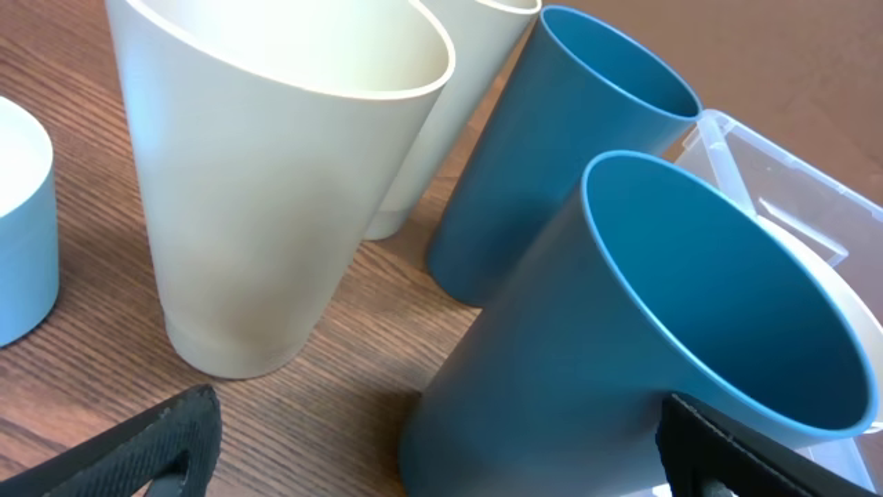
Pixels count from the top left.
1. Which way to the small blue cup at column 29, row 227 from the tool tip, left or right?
left
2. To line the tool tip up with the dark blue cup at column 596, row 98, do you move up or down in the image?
up
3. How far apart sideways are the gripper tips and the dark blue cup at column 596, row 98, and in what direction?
right 2.6 inches
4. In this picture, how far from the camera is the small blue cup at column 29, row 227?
about 5.9 inches
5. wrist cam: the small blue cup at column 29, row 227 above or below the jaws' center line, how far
up 0.5 inches
